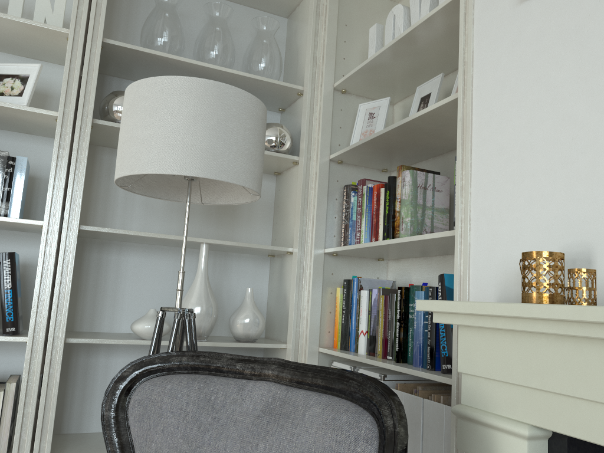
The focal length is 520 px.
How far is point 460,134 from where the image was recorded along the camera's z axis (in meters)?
1.42

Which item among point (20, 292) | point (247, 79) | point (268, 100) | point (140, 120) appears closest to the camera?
point (140, 120)

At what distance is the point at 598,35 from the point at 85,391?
2.15m

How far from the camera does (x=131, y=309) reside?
2277mm

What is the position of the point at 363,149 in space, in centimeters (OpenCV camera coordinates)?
(25, -31, 210)

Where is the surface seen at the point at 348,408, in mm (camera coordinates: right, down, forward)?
(93, 365, 1048)

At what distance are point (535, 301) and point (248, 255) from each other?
168 cm

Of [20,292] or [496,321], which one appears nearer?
[496,321]

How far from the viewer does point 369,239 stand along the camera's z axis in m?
2.05

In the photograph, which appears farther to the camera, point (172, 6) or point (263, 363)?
point (172, 6)

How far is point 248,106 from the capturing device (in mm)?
1472

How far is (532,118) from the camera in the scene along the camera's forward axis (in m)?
1.21

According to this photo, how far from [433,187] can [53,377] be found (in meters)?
1.49

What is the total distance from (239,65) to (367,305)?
1.39 metres

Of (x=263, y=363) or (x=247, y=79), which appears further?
(x=247, y=79)

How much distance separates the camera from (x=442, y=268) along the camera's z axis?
6.60 ft

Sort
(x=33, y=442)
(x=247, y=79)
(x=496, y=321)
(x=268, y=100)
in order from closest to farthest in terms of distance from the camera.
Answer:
(x=496, y=321) → (x=33, y=442) → (x=247, y=79) → (x=268, y=100)

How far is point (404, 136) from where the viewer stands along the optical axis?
75.1 inches

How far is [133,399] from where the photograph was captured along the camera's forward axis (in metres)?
1.28

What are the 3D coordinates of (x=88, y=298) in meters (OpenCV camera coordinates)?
(-0.90, 0.30, 2.21)

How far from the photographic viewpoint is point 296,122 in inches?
96.9

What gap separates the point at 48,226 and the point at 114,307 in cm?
55

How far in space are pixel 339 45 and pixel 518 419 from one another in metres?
1.86
